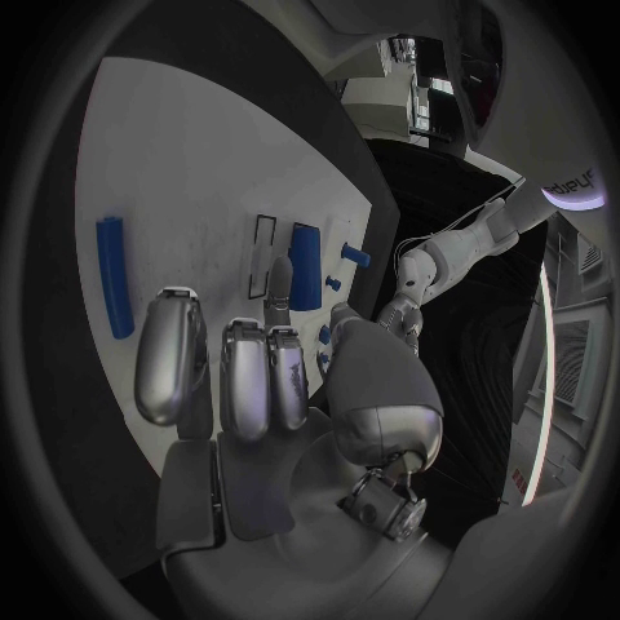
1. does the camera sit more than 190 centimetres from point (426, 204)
No.
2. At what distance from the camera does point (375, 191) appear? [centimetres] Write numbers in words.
Thirty-one centimetres.
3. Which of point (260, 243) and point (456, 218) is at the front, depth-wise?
Point (260, 243).
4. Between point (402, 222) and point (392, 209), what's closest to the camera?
Point (392, 209).
